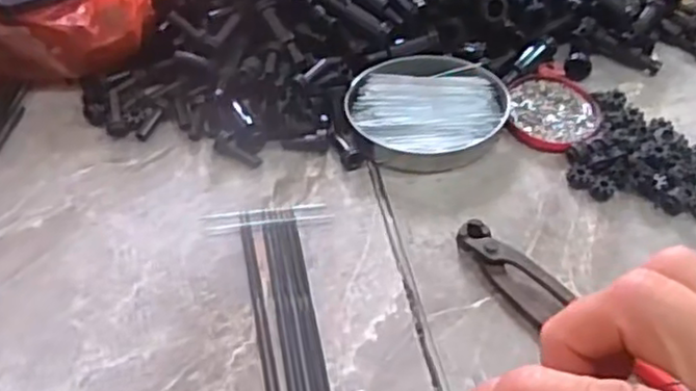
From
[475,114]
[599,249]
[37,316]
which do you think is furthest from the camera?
[475,114]

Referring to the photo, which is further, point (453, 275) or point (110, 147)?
point (110, 147)

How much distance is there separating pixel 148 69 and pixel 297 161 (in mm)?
155

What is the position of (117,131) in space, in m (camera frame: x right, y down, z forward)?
(-0.186, -0.052, 0.561)

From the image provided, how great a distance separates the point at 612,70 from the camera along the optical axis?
0.636 metres

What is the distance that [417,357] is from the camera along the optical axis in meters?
0.459

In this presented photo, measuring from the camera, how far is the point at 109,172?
0.542m

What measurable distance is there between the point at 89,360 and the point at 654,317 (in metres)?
0.365

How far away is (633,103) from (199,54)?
1.246ft

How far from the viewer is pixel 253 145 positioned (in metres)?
0.554

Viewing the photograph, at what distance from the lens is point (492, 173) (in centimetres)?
56.3

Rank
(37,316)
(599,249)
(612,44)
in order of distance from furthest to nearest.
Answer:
(612,44) → (599,249) → (37,316)

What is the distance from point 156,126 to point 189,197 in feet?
0.257

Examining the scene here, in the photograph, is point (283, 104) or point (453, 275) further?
point (283, 104)

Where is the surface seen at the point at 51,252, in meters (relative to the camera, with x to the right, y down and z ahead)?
(-0.210, 0.040, 0.492)

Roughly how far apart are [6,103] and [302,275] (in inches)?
11.58

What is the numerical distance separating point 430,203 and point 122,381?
0.836 ft

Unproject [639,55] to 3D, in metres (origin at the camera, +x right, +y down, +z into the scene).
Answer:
(0.269, -0.129, 0.643)

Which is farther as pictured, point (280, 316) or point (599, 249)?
point (599, 249)

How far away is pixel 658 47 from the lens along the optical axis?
665 millimetres

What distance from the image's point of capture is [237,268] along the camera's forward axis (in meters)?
0.495

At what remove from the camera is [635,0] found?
2.170ft

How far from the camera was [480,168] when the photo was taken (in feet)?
1.851
